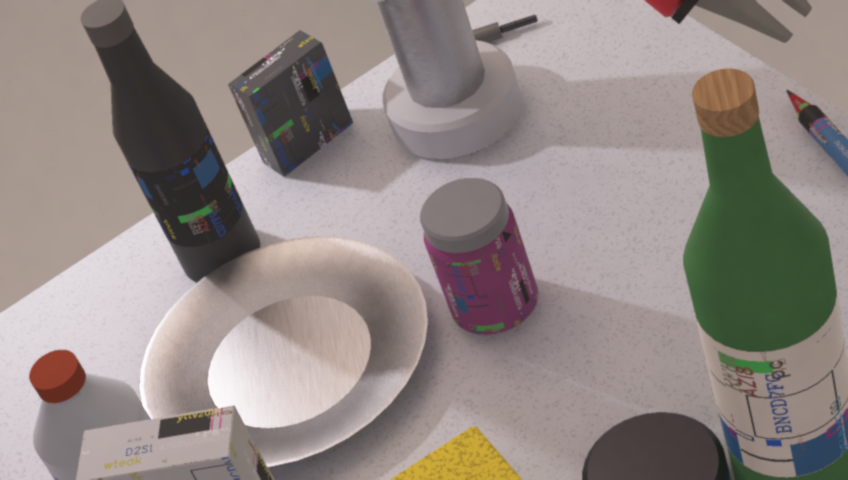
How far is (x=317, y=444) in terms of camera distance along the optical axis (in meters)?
1.18

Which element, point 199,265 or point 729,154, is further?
point 199,265

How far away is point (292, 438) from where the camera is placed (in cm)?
119.5

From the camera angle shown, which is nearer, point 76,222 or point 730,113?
point 730,113

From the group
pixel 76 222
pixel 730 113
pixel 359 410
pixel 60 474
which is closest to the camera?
pixel 730 113

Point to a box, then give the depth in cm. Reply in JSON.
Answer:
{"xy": [291, 103], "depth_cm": 136.4}

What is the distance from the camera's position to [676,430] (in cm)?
108.8

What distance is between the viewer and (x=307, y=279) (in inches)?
51.05

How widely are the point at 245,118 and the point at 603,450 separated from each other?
426mm

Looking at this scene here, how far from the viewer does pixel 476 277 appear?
3.871 ft

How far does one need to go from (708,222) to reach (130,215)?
5.354 ft

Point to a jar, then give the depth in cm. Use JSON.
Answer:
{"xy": [478, 256], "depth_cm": 116.9}

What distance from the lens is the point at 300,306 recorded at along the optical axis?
4.221ft

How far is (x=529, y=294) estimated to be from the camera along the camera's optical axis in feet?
3.99

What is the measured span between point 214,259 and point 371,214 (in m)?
0.12

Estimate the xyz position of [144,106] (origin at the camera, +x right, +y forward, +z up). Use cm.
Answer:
(-18.5, 122.4, 8.8)

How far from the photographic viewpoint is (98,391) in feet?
3.57

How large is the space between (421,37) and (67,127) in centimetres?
144.2

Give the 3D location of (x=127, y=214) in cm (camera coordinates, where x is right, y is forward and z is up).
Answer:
(-39.8, 248.0, 3.4)
